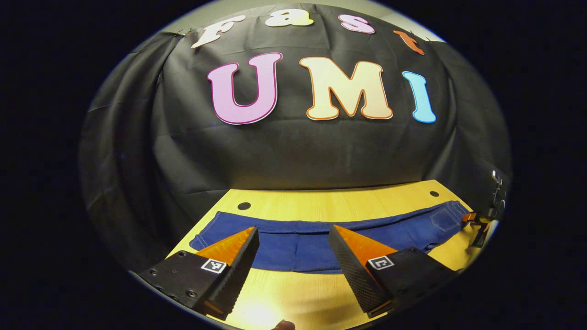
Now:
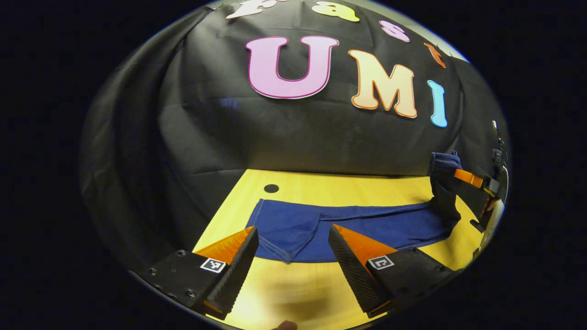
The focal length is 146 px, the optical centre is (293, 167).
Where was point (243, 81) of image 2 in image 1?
[210, 111]
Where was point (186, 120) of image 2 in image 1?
[174, 148]
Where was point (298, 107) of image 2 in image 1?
[257, 130]
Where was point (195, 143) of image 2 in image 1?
[184, 167]
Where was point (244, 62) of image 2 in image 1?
[209, 93]
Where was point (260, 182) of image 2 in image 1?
[236, 201]
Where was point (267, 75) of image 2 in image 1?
[226, 103]
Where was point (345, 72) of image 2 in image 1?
[298, 84]
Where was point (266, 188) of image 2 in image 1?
[239, 206]
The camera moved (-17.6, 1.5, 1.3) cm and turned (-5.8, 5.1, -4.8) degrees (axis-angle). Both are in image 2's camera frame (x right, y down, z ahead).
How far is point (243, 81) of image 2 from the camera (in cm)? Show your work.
Match in image 1: (210, 111)
Lens distortion: too large to triangulate
Depth ≈ 41.3 cm
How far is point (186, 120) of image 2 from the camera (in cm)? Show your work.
Match in image 1: (174, 148)
Lens distortion: too large to triangulate
Depth ≈ 45.8 cm
